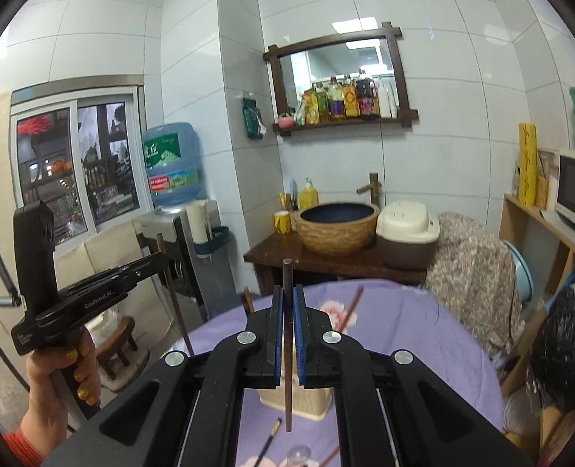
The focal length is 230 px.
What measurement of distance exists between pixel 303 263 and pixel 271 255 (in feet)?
0.543

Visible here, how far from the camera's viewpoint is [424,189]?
1.010m

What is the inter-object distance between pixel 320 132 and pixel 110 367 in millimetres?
1414

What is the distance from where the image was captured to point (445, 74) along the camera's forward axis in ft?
2.377

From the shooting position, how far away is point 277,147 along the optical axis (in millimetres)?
1291

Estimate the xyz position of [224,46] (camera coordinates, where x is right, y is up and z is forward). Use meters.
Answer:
(-0.298, 0.887, 0.807)

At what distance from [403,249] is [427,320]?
269 mm

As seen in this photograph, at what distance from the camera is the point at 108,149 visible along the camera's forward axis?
920 millimetres

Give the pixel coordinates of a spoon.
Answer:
(298,456)

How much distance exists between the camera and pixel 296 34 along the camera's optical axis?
3.143ft

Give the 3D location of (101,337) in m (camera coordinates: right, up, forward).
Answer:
(-0.590, -0.332, 0.502)

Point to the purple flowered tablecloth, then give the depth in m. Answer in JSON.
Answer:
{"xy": [400, 329], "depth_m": 0.484}

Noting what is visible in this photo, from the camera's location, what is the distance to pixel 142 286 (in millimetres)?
1060

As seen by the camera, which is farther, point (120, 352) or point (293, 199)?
point (293, 199)

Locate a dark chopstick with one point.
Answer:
[286, 352]

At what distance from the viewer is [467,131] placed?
79.0 cm

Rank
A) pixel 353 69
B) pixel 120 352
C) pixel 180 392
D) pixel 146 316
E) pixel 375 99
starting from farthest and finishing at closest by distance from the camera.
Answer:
pixel 146 316
pixel 353 69
pixel 375 99
pixel 120 352
pixel 180 392

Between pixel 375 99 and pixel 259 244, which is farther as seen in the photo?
pixel 259 244

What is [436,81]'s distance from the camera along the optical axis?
2.514 feet

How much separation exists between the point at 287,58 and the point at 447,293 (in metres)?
1.388
